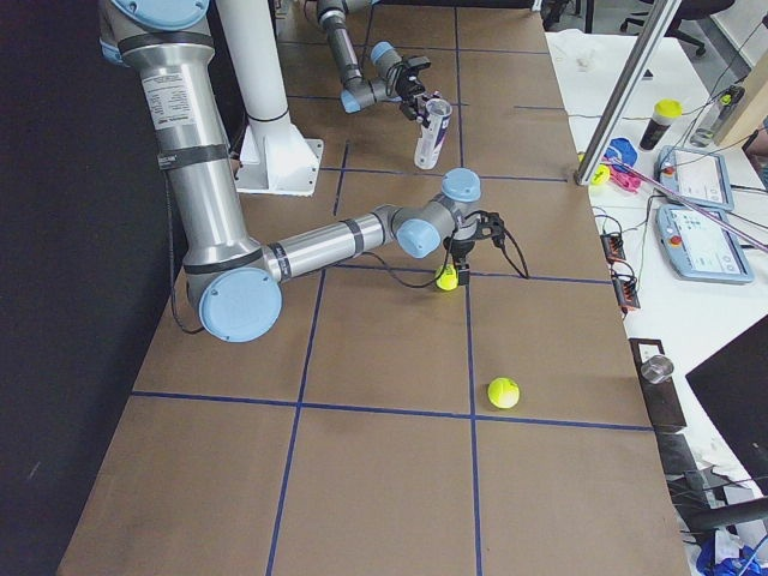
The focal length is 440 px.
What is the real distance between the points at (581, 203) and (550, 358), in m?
0.57
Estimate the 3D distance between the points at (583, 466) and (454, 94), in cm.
139.4
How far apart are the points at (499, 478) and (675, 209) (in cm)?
113.1
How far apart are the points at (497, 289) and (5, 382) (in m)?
1.08
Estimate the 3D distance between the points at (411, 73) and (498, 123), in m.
0.50
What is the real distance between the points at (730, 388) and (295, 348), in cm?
94.4
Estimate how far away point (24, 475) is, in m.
0.86
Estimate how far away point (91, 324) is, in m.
1.01
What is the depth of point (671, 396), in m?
1.08
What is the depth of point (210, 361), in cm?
108.5
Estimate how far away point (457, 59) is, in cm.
188.8
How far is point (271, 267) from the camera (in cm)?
81.5
